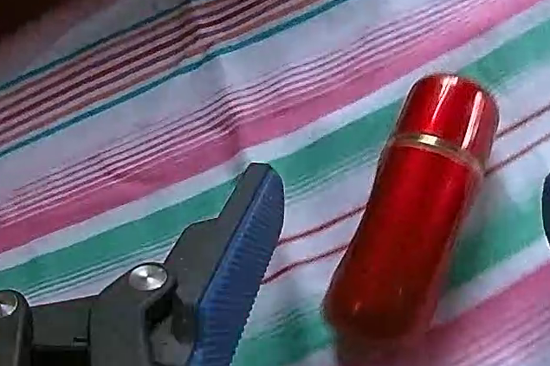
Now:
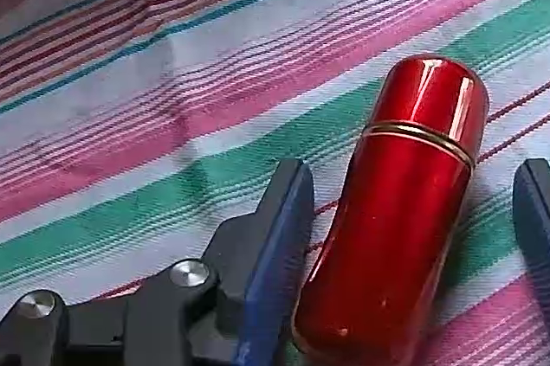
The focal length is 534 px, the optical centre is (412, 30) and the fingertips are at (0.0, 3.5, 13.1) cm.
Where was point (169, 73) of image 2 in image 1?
[220, 91]
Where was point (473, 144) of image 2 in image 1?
[484, 153]
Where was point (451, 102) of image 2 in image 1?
[465, 115]
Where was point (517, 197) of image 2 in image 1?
[548, 200]
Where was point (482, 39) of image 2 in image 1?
[504, 55]
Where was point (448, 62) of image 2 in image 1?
[462, 79]
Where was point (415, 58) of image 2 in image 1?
[435, 76]
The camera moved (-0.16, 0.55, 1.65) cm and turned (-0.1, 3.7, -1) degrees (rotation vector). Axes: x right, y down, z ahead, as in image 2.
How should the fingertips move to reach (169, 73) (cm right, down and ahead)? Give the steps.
In image 1: (220, 91)
Lens distortion: too large to triangulate
Depth ≈ 14.5 cm
Right of the camera ≈ -7.1 cm
Down from the camera ≈ 1.3 cm
From the fingertips = (right, down, depth) - fingertips = (-7.1, 1.3, 14.5) - (0.0, 3.5, 13.1) = (-7.1, -2.2, 1.4) cm
Would the fingertips close on that exact spot? no
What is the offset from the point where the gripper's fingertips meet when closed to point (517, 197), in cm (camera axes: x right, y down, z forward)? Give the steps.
In image 1: (548, 200)
Lens distortion: too large to triangulate
Depth ≈ 11.3 cm
Right of the camera ≈ 2.3 cm
Down from the camera ≈ 3.7 cm
From the fingertips = (right, down, depth) - fingertips = (2.3, 3.7, 11.3) - (0.0, 3.5, 13.1) = (2.3, 0.2, -1.8) cm
Would the fingertips close on that exact spot? maybe
